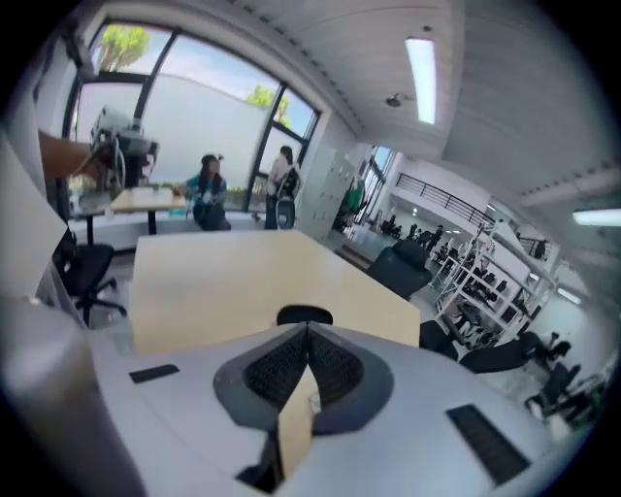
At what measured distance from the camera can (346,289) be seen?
624mm

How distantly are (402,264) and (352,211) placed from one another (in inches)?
117.26

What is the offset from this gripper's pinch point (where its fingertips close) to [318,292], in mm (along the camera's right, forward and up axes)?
(44, 440, -100)

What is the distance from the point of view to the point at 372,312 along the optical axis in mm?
534

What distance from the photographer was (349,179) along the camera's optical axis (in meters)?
2.850

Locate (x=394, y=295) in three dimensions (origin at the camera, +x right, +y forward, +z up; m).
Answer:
(0.455, 0.703, -0.230)

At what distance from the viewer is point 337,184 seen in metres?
2.664

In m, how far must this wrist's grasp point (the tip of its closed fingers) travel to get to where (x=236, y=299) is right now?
0.357

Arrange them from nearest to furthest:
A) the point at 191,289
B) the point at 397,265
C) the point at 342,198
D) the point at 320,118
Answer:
the point at 191,289
the point at 397,265
the point at 320,118
the point at 342,198

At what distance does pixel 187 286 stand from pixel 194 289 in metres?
0.026

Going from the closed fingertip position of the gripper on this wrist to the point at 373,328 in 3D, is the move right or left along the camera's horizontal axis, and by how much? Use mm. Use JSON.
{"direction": "right", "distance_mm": 230}

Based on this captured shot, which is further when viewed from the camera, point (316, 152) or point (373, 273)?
point (316, 152)

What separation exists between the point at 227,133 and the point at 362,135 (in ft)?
9.396

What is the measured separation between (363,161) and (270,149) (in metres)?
2.745

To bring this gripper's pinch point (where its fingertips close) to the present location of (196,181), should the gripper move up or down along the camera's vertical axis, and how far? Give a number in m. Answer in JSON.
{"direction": "up", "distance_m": 0.842}

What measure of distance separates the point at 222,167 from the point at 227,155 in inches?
7.07

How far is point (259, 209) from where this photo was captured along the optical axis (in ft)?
8.422

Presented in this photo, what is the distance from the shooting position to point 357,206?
3.675 metres

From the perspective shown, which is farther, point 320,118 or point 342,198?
point 342,198

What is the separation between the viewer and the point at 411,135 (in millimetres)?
2023

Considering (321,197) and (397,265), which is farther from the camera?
(321,197)

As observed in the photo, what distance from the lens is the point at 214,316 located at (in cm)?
31.5

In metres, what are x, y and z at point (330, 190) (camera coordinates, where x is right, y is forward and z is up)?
(0.400, 2.617, 1.162)

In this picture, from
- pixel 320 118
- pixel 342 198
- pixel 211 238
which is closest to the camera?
pixel 211 238

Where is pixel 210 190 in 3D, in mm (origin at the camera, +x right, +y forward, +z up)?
(-1086, 1363, 680)

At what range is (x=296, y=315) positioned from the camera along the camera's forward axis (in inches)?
14.64

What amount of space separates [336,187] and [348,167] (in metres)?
0.503
